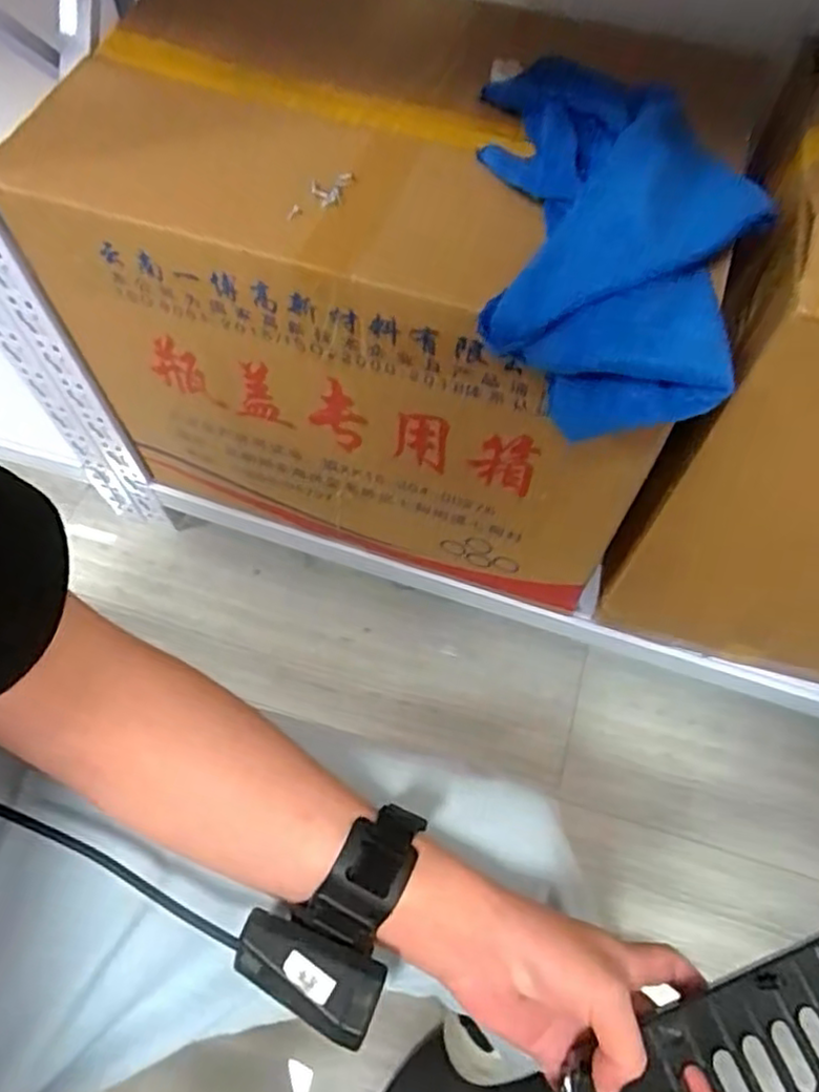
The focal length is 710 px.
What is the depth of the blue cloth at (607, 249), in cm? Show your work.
Opposite edges: (570, 61), (570, 441)
True span ≈ 28.0 cm
Apparent span = 441 - 61 = 380 px
Distance = focal length * true span / apparent span = 710 * 28.0 / 380 = 52.3 cm
